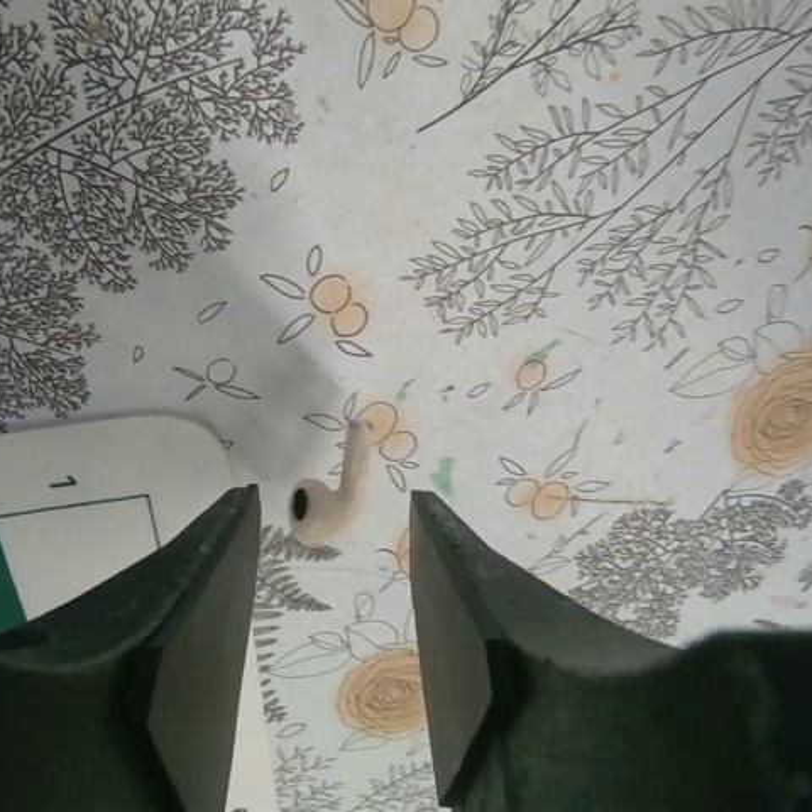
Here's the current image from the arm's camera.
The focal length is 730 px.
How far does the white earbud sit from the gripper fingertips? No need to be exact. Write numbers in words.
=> five centimetres
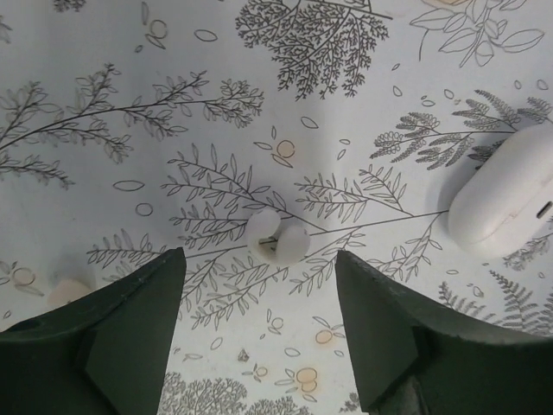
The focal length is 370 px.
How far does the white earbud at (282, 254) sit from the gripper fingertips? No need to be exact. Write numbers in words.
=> two centimetres
